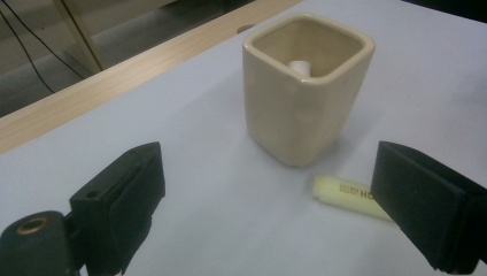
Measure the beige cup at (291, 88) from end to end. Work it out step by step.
Actual span ≈ 12.6 cm
Opposite edges: (267, 150), (321, 17)
Span in pixels = √((321 − 267)² + (150 − 17)²) = 144 px
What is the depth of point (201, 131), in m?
0.276
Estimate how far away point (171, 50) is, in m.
0.421
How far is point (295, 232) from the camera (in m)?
0.206
